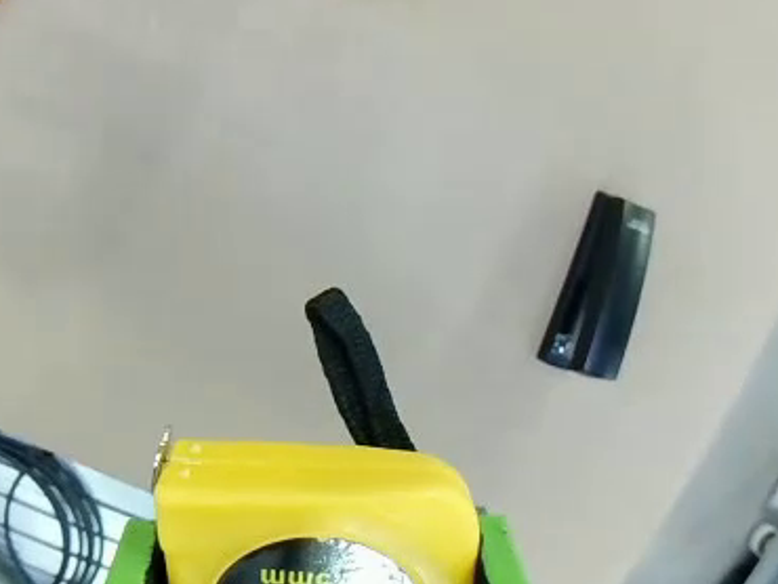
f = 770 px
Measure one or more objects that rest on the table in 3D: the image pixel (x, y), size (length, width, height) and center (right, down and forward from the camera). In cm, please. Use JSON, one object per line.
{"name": "black stapler", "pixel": [589, 326], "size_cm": [11.5, 3.6, 5.3], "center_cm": [13.6, -0.4, 47.9]}

